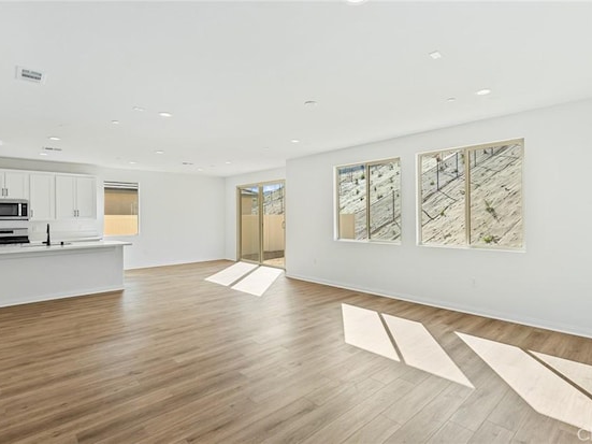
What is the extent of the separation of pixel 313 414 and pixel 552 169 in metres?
3.95

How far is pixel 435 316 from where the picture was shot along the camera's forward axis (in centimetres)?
449

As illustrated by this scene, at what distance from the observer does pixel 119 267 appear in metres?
6.45

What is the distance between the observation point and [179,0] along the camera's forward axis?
6.58ft

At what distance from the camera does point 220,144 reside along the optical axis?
5.94 meters

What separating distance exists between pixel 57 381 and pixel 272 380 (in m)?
1.82

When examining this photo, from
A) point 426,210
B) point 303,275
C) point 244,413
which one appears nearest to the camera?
point 244,413

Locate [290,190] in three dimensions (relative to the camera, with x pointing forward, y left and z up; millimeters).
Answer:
(7543, 118, 713)

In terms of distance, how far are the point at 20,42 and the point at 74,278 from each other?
4.55m

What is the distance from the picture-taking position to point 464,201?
191 inches

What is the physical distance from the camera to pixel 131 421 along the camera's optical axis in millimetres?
2243

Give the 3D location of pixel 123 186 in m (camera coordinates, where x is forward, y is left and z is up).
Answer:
(8.81, 4.57, 0.94)

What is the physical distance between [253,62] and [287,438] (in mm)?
2820

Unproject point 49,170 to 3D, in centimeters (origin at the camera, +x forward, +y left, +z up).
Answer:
(774, 568, 119)

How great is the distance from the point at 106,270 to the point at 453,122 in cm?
646

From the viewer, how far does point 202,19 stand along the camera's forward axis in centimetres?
221

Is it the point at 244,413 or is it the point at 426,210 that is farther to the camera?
the point at 426,210

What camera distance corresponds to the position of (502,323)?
13.7 feet

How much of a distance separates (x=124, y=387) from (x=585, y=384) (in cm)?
374

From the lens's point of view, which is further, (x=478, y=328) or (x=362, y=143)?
(x=362, y=143)

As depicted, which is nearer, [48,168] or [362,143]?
[362,143]

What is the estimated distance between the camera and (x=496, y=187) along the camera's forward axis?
4526 mm

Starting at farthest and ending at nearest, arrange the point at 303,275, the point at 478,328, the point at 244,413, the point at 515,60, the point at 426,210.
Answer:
1. the point at 303,275
2. the point at 426,210
3. the point at 478,328
4. the point at 515,60
5. the point at 244,413
